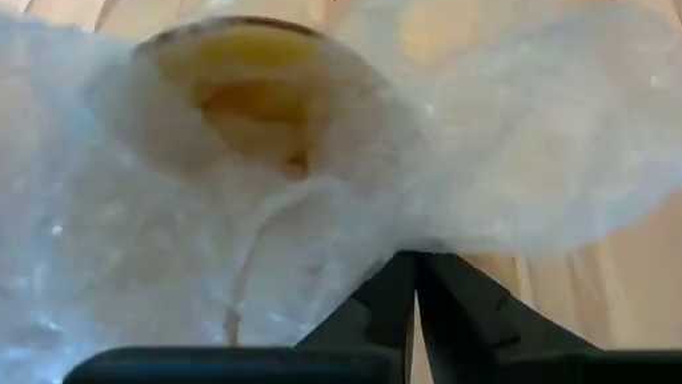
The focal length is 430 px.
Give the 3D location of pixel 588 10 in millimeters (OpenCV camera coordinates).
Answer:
(159, -117, 261)

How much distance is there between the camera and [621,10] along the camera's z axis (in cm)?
25.8

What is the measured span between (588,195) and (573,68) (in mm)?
84

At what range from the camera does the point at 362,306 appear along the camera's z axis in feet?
0.228

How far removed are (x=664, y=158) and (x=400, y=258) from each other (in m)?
0.208

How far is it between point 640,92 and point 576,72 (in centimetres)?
3.8

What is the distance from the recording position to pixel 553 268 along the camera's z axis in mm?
191

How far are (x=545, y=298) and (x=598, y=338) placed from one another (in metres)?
0.026

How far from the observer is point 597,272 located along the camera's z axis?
0.618ft

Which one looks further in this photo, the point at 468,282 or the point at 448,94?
the point at 448,94

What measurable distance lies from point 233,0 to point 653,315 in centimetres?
28.7

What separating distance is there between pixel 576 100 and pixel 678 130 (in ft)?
0.191

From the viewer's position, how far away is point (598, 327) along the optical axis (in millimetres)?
178

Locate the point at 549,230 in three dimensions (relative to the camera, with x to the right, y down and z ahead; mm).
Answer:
(99, 18, 197)

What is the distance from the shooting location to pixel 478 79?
24.0 centimetres

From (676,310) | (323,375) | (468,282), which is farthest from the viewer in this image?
(676,310)

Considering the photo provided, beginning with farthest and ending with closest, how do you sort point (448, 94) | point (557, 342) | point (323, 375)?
point (448, 94), point (557, 342), point (323, 375)

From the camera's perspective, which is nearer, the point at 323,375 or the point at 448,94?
the point at 323,375

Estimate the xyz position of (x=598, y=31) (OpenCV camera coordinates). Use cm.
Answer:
(16.1, -10.0, 25.3)

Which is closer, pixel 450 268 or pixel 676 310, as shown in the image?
pixel 450 268

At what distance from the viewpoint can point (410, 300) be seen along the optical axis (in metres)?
0.073

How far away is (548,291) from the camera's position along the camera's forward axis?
18.6 cm

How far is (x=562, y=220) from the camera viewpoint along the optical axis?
20.1 centimetres
